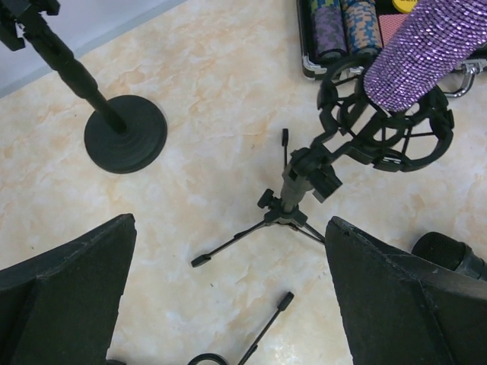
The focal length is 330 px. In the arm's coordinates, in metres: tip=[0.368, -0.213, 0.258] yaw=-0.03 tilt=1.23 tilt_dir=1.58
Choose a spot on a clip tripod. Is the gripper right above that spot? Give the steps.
Clip tripod: pixel (310, 174)
Going straight down, the gripper lands at: (248, 273)
Gap right in the picture ≈ 0.047 m
Gap up in the picture ≈ 0.041 m
Picture right, in the arm's axes = (cos(yaw), sin(yaw)) = (cos(-0.03), sin(-0.03)) = (1.000, -0.030)
Picture up, in the arm's axes = (-sin(yaw), cos(yaw)) = (0.030, 1.000)
Move = gap right × picture right + gap up × picture up = 0.047 × (1.000, -0.030) + 0.041 × (0.030, 1.000) = (0.048, 0.040) m
New position = tip + move = (0.368, -0.213) + (0.048, 0.040) = (0.416, -0.173) m
Length of the move = √(0.048² + 0.040²) = 0.062 m
Lined up (within 0.02 m)? 0.062 ≥ 0.02, so no
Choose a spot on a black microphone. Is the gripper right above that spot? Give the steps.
Black microphone: pixel (437, 249)
Going straight down, the gripper lands at: (248, 273)
Gap right in the picture ≈ 0.191 m
Gap up in the picture ≈ 0.019 m
Picture right, in the arm's axes = (cos(yaw), sin(yaw)) = (cos(-0.03), sin(-0.03)) = (1.000, -0.030)
Picture up, in the arm's axes = (-sin(yaw), cos(yaw)) = (0.030, 1.000)
Move = gap right × picture right + gap up × picture up = 0.191 × (1.000, -0.030) + 0.019 × (0.030, 1.000) = (0.192, 0.013) m
New position = tip + move = (0.368, -0.213) + (0.192, 0.013) = (0.560, -0.200) m
Length of the move = √(0.192² + 0.013²) = 0.192 m
Lined up (within 0.02 m)? 0.192 ≥ 0.02, so no
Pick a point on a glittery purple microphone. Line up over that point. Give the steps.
Glittery purple microphone: pixel (448, 26)
Going straight down, the gripper lands at: (248, 273)
Gap right in the picture ≈ 0.104 m
Gap up in the picture ≈ 0.087 m
Picture right, in the arm's axes = (cos(yaw), sin(yaw)) = (cos(-0.03), sin(-0.03)) = (1.000, -0.030)
Picture up, in the arm's axes = (-sin(yaw), cos(yaw)) = (0.030, 1.000)
Move = gap right × picture right + gap up × picture up = 0.104 × (1.000, -0.030) + 0.087 × (0.030, 1.000) = (0.107, 0.084) m
New position = tip + move = (0.368, -0.213) + (0.107, 0.084) = (0.475, -0.129) m
Length of the move = √(0.107² + 0.084²) = 0.136 m
Lined up already (within 0.02 m)? 0.136 ≥ 0.02, so no
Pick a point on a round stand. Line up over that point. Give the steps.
Round stand: pixel (125, 151)
Going straight down, the gripper lands at: (248, 273)
Gap right in the picture ≈ -0.152 m
Gap up in the picture ≈ 0.149 m
Picture right, in the arm's axes = (cos(yaw), sin(yaw)) = (cos(-0.03), sin(-0.03)) = (1.000, -0.030)
Picture up, in the arm's axes = (-sin(yaw), cos(yaw)) = (0.030, 1.000)
Move = gap right × picture right + gap up × picture up = -0.152 × (1.000, -0.030) + 0.149 × (0.030, 1.000) = (-0.148, 0.154) m
New position = tip + move = (0.368, -0.213) + (-0.148, 0.154) = (0.220, -0.059) m
Length of the move = √((-0.148)² + 0.154²) = 0.214 m
Lined up already (within 0.02 m)? 0.214 ≥ 0.02, so no
